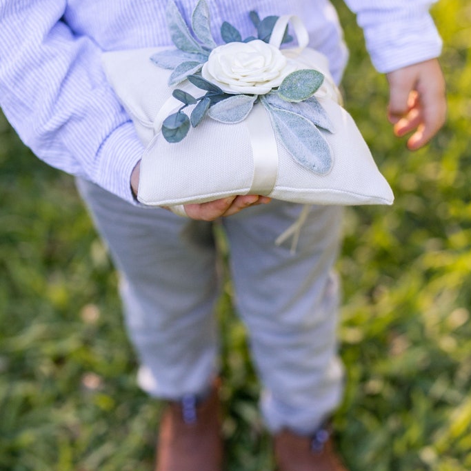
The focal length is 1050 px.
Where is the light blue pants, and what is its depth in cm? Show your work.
Position in the image: (260, 298)
Edges: (78, 187), (341, 369)
Size in pixels = sqrt((341 - 78)**2 + (369 - 187)**2) = 320 px
Physical size ~ 30.7 cm
Distance = focal length * physical size / size in pixels = 1050 * 30.7 / 320 = 100.7 cm
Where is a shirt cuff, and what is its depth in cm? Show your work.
Position in the image: (118, 161)
Edges: (112, 193), (126, 122)
Size in pixels = sqrt((126 - 112)**2 + (193 - 122)**2) = 72 px
Physical size ~ 5.6 cm
Distance = focal length * physical size / size in pixels = 1050 * 5.6 / 72 = 81.7 cm
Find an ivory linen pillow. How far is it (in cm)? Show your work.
Position in the image: (241, 118)
Edges: (105, 72), (391, 189)
Size in pixels = sqrt((391 - 105)**2 + (189 - 72)**2) = 309 px
Physical size ~ 22.7 cm
Distance = focal length * physical size / size in pixels = 1050 * 22.7 / 309 = 77.1 cm
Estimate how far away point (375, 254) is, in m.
1.340
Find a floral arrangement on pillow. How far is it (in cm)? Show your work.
Position in the image: (245, 84)
Edges: (169, 29), (332, 132)
Size in pixels = sqrt((332 - 169)**2 + (132 - 29)**2) = 193 px
Physical size ~ 14.1 cm
Distance = focal length * physical size / size in pixels = 1050 * 14.1 / 193 = 76.7 cm
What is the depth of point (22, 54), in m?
0.788
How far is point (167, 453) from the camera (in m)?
1.168
